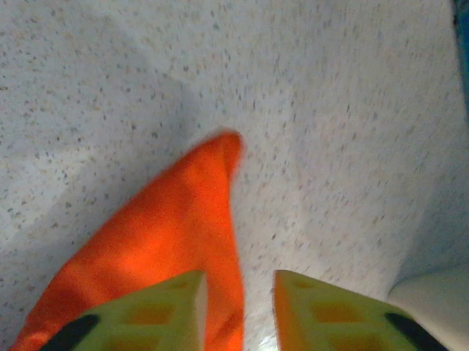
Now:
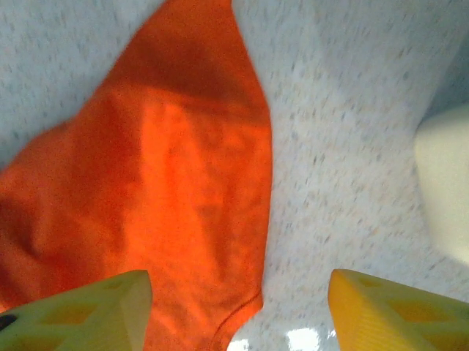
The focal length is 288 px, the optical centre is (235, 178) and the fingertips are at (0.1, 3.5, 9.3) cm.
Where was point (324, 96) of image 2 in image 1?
[304, 266]
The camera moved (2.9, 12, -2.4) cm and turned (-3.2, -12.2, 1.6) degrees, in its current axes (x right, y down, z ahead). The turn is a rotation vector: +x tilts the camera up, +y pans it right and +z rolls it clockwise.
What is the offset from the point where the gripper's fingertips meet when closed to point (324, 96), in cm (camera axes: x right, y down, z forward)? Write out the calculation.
Same point in image 1: (304, 266)
Lens distortion: small
With the camera's turn undone = (304, 266) rotated by (3.2, 12.2, -1.6) degrees = (374, 252)
Parallax in y = 252 - 96 = 156 px
Pixels from centre = 252 - 178 = 74 px
Depth = (focal length * move down - pixels from centre * move ahead) / parallax = (288 * 12 - 74 * (-2.4)) / 156 = (3456 - (-177.6)) / 156 = 3633.6 / 156 = 23.3 cm
Right of the camera = (x - centre x) * depth / focal length = (324 - 235) * 23.3 / 288 = 7.2 cm
Down from the camera = (y - centre y) * depth / focal length = (96 - 178) * 23.3 / 288 = -6.6 cm
Offset = (right, down, depth) - fingertips = (7.2, -6.6, 23.3) - (0.1, 3.5, 9.3) = (7.1, -10.1, 14.0) cm
Between the fingers? no
